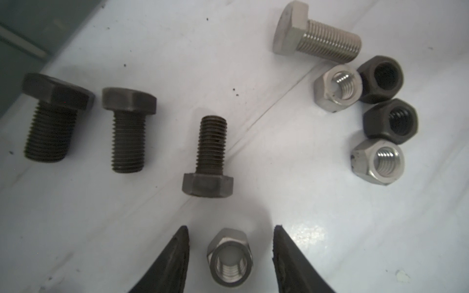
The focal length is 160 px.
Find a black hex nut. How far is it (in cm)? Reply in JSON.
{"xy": [389, 113], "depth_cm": 10.7}
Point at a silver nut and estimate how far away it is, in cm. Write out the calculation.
Location: (370, 167)
Edges: (374, 183), (381, 139)
Size in the image = √((381 - 374)² + (183 - 139)²) = 45 px
True size ≈ 2.5 cm
Depth = focal length × true size / size in the image = 160 × 2.5 / 45 = 8.9 cm
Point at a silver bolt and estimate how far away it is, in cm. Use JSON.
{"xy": [302, 35], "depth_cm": 8.8}
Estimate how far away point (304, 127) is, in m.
0.107
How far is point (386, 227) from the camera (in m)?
0.106
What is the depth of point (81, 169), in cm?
9.7
